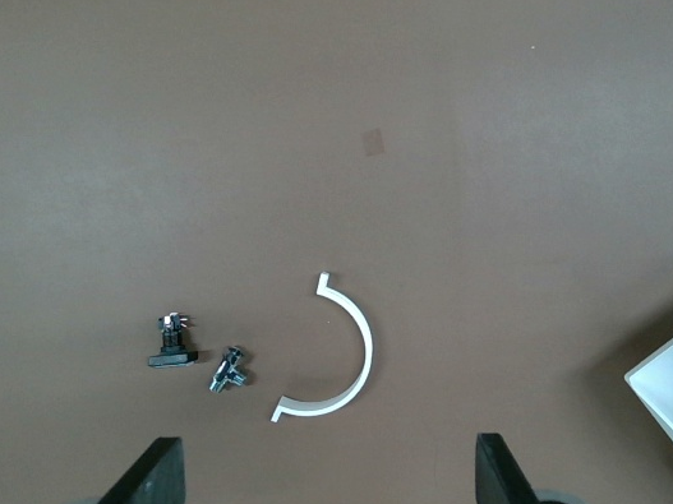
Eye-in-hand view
The distance from the camera to point (50, 392) is 66 centimeters.
Point (50, 392) and point (181, 465) are 61 centimeters apart.
The range from the camera to point (646, 380) is 55 centimeters.
Of point (181, 465) and point (665, 368), the more distant from the viewpoint is point (665, 368).
The image puts point (488, 306) at a depth of 59 centimeters.
Going straight from point (665, 368) to point (77, 52) covers 79 centimeters.
From where the picture was taken, point (77, 52) is about 62 centimeters away.
By my estimate, point (289, 234) is 61 centimeters from the camera.
